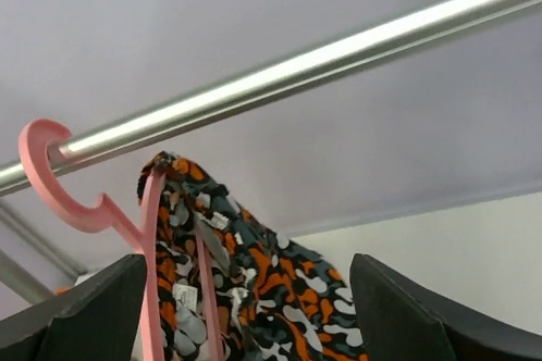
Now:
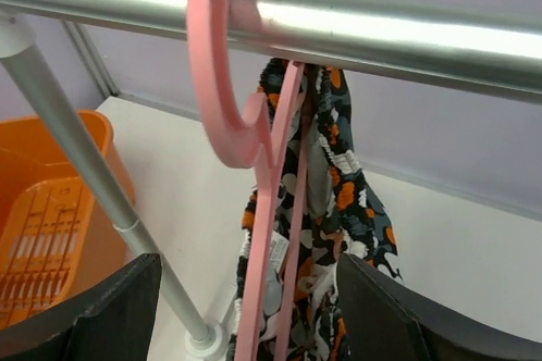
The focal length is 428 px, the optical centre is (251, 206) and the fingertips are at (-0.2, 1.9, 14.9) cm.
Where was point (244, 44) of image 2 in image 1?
[65, 169]
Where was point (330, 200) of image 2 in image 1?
[225, 253]
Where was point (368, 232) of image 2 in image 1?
[252, 259]
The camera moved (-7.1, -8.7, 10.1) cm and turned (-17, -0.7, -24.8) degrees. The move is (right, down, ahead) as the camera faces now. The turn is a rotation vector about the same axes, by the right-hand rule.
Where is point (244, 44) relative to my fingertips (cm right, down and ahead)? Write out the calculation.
In image 1: (65, 169)
Lens distortion: small
Without the rotation = (65, 169) rotated by (17, 0.7, 24.8) degrees = (117, -46)
Shift in x = 117 - 244 = -127 px
Pixels from centre = 117 - 251 = -134 px
Depth = (focal length * move right - pixels from centre * move ahead) / shift = (428 * (-7.1) - (-134) * 10.1) / (-127) = (-3038.8 - (-1353.4)) / (-127) = -1685.4 / (-127) = 13.3 cm
Right of the camera = (x - centre x) * depth / focal length = (244 - 251) * 13.3 / 428 = -0.2 cm
Down from the camera = (y - centre y) * depth / focal length = (44 - 206) * 13.3 / 428 = -5.0 cm
From the fingertips = (right, down, depth) - fingertips = (-0.2, -5.0, 13.3) - (-0.2, 1.9, 14.9) = (0.0, -6.9, -1.6) cm
Is that point where the fingertips would close? no
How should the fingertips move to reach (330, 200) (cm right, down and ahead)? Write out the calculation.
In image 1: (225, 253)
Lens distortion: small
Without the rotation = (225, 253) rotated by (17, 0.7, 24.8) degrees = (240, 114)
Shift in x = 240 - 330 = -90 px
Pixels from centre = 240 - 251 = -11 px
Depth = (focal length * move right - pixels from centre * move ahead) / shift = (428 * (-7.1) - (-11) * 10.1) / (-90) = (-3038.8 - (-111.1)) / (-90) = -2927.7 / (-90) = 32.5 cm
Right of the camera = (x - centre x) * depth / focal length = (330 - 251) * 32.5 / 428 = 6.0 cm
Down from the camera = (y - centre y) * depth / focal length = (200 - 206) * 32.5 / 428 = -0.5 cm
From the fingertips = (right, down, depth) - fingertips = (6.0, -0.5, 32.5) - (-0.2, 1.9, 14.9) = (6.2, -2.4, 17.6) cm
Is that point where the fingertips would close? no
